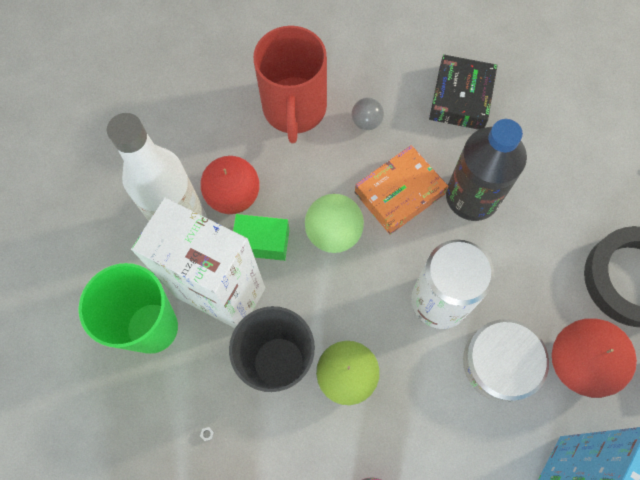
Along the viewing direction, how far away is pixel (205,246)? Tell me briefly.
=> Approximately 57 cm.
I'm wondering how far pixel (391,178) is from the ball near (367,113). Tell me briefly.
=> 9 cm
What is the depth value of pixel (481,66)? Tell me briefly.
=> Its depth is about 80 cm.
